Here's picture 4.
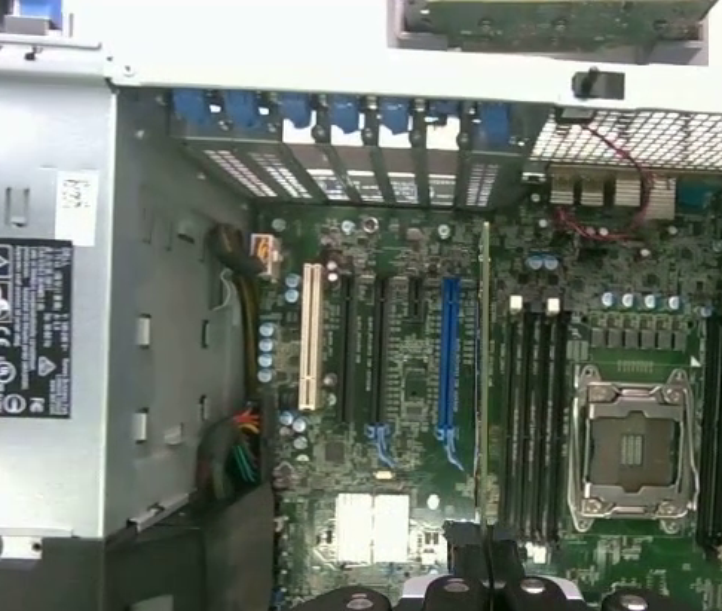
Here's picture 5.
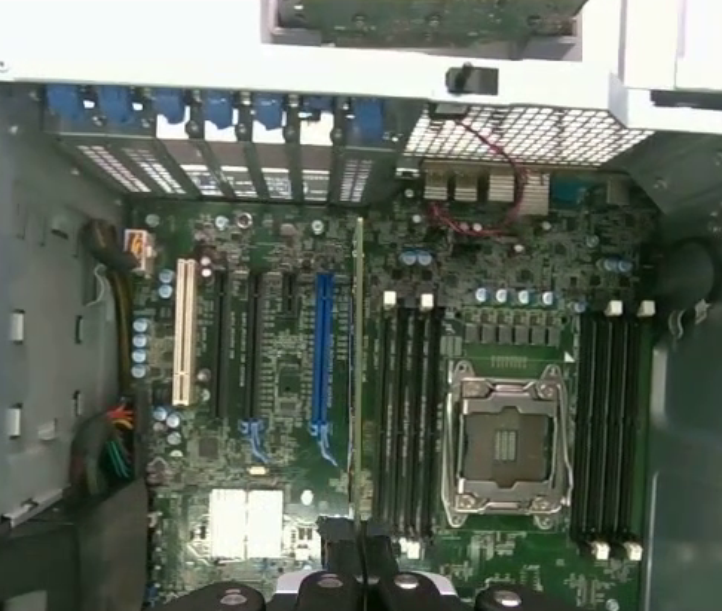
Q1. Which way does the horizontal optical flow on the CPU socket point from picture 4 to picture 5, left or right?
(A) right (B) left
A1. B

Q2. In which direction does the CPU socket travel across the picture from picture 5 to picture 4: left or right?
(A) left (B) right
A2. B

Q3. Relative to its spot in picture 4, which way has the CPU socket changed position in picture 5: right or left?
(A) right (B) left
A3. B

